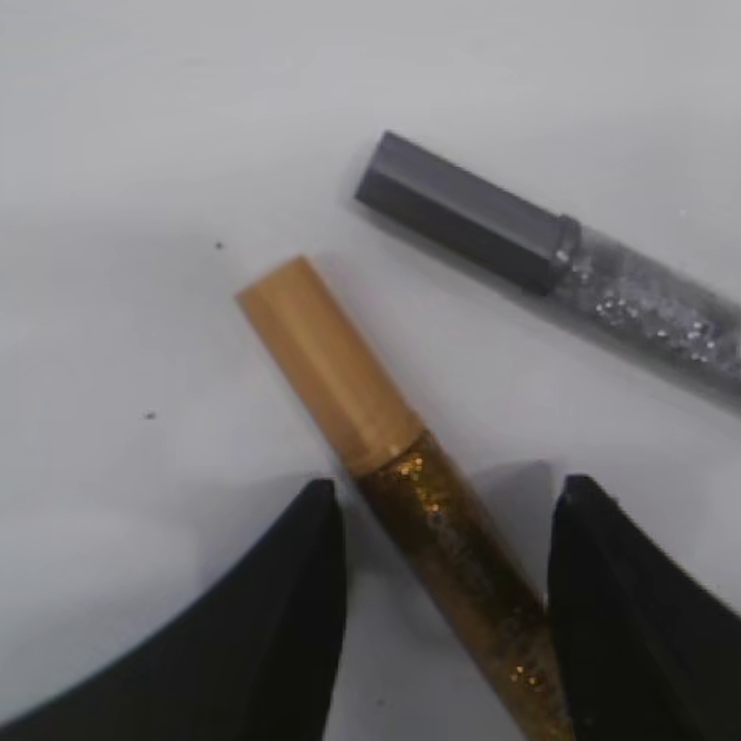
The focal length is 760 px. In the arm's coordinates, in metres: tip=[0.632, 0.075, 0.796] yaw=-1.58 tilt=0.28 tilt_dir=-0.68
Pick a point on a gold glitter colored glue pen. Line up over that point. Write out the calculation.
Gold glitter colored glue pen: at (400, 479)
Spot straight below the gripper: (443, 500)
Error right in the image ≈ -0.008 m
Error up in the image ≈ 0.008 m
Image right, in the arm's axes = (cos(yaw), sin(yaw)) = (cos(-1.58), sin(-1.58)) = (-0.009, -1.000)
Image up, in the arm's axes = (-sin(yaw), cos(yaw)) = (1.000, -0.009)
Move = error right × image right + error up × image up = -0.008 × (-0.009, -1.000) + 0.008 × (1.000, -0.009) = (0.008, 0.008) m
Goal = tip + move = (0.632, 0.075) + (0.008, 0.008) = (0.640, 0.083) m
Distance to move = √(0.008² + 0.008²) = 0.011 m
Lined up before moving (within 0.02 m)? 0.011 < 0.02, so yes
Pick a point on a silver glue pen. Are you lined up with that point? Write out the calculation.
Silver glue pen: at (680, 332)
Spot straight below the gripper: (443, 500)
Error right in the image ≈ 0.037 m
Error up in the image ≈ 0.027 m
Image right, in the arm's axes = (cos(yaw), sin(yaw)) = (cos(-1.58), sin(-1.58)) = (-0.009, -1.000)
Image up, in the arm's axes = (-sin(yaw), cos(yaw)) = (1.000, -0.009)
Move = error right × image right + error up × image up = 0.037 × (-0.009, -1.000) + 0.027 × (1.000, -0.009) = (0.027, -0.037) m
Goal = tip + move = (0.632, 0.075) + (0.027, -0.037) = (0.659, 0.038) m
Distance to move = √(0.027² + (-0.037)²) = 0.046 m
Lined up (within 0.02 m)? 0.046 ≥ 0.02, so no
